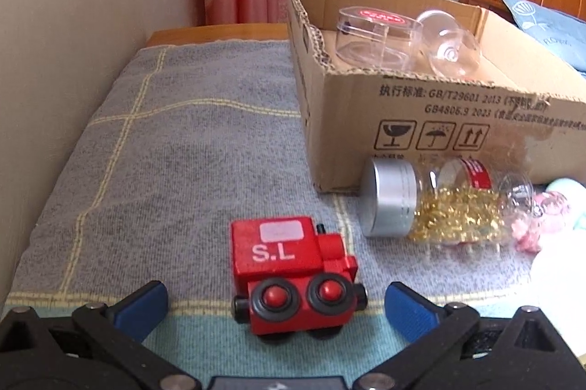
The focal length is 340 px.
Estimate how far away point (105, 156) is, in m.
0.21
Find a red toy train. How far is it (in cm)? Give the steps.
Position in the image: (294, 273)
Opposite edges: (235, 282), (355, 275)
Apparent size = √((355 − 235)² + (282 − 275)²) = 120 px
Physical size ≈ 4.9 cm
Distance = focal length × physical size ÷ apparent size = 340 × 4.9 ÷ 120 = 13.9 cm
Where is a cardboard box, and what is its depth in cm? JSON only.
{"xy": [526, 113], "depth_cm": 14.8}
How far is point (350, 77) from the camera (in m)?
0.14
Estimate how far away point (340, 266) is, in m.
0.14
